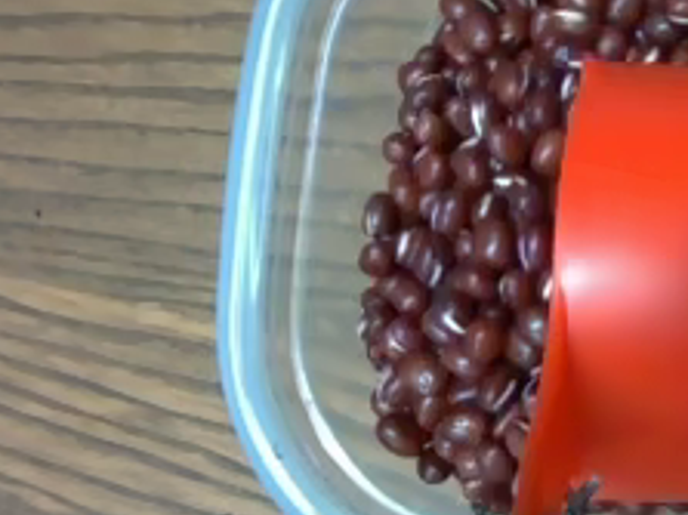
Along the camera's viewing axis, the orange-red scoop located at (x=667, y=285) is 11.1 cm out.
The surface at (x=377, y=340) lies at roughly 16.8 cm from the camera.
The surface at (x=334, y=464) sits 15.6 cm from the camera.
